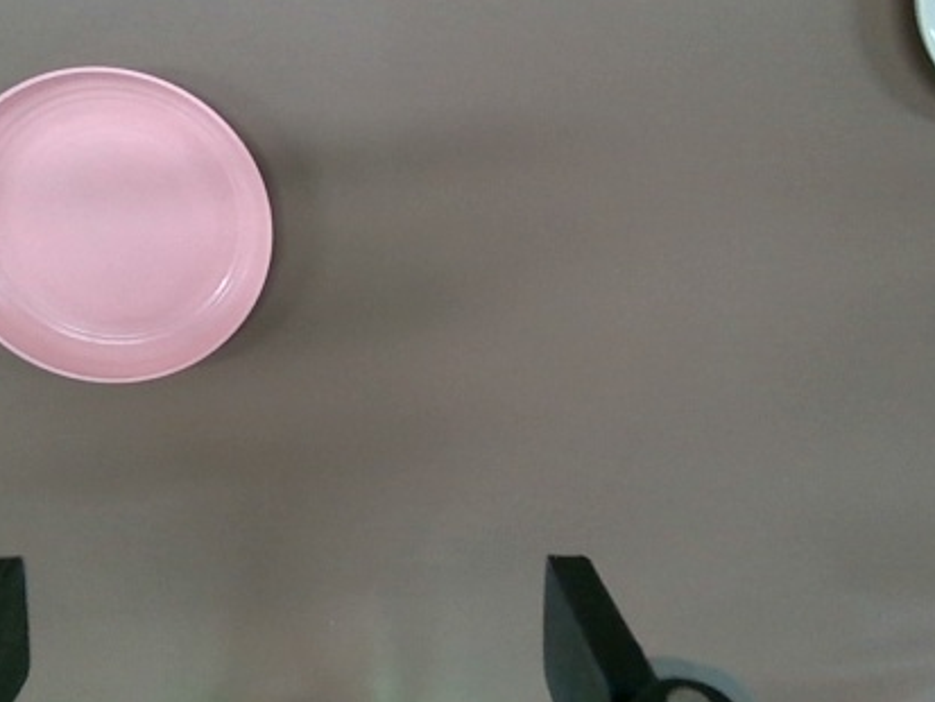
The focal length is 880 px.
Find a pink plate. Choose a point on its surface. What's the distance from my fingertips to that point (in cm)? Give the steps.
Where the fingertips would meet: at (289, 574), depth ≈ 16.4 cm
Pink plate: at (107, 225), depth ≈ 54.9 cm
Forward = object depth − fingertip depth = 54.9 − 16.4 = 38.5 cm
Right of the fingertips ≈ -13.8 cm
Down from the fingertips ≈ -7.3 cm
Total distance = √(forward² + right² + down²) = √(38.5² + (-13.8)² + (-7.3)²) = 41.5 cm
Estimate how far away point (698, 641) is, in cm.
68.8
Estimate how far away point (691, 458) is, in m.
0.636
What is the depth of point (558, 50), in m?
0.539
